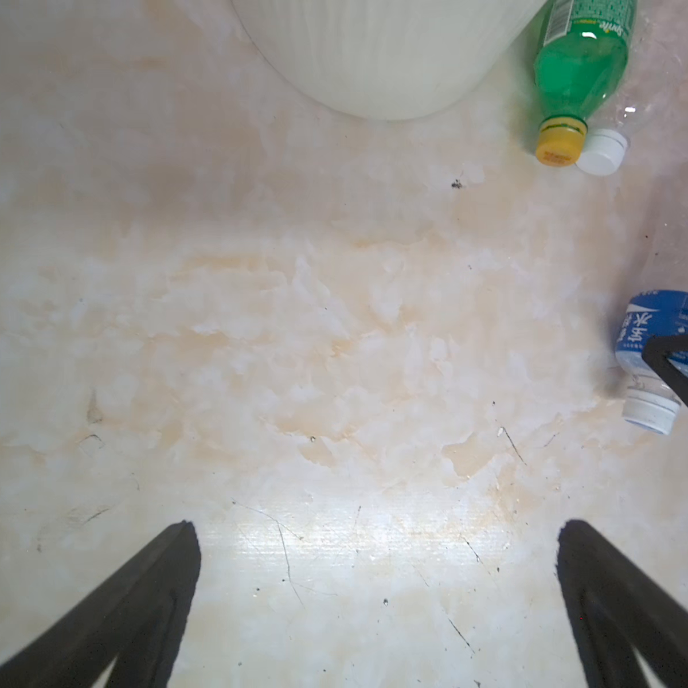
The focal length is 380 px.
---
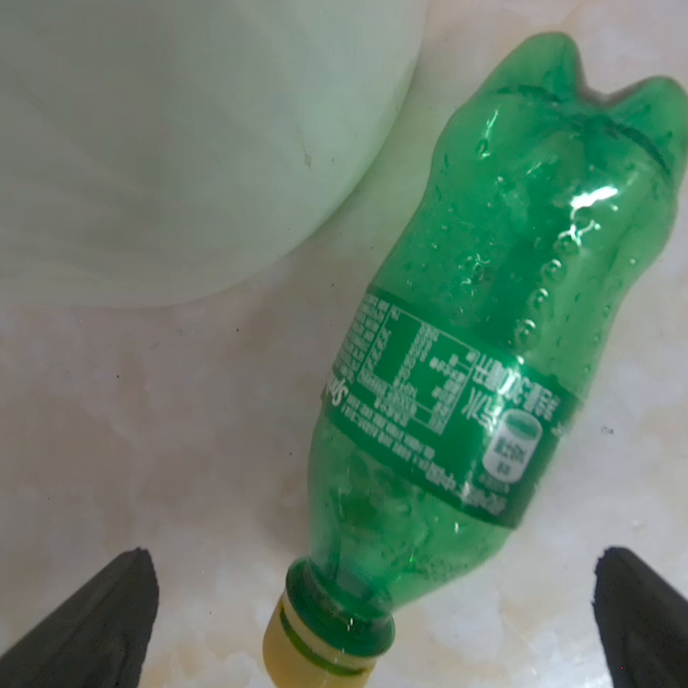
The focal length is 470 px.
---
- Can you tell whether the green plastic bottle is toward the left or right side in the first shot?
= right
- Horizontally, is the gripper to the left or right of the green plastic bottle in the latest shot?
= left
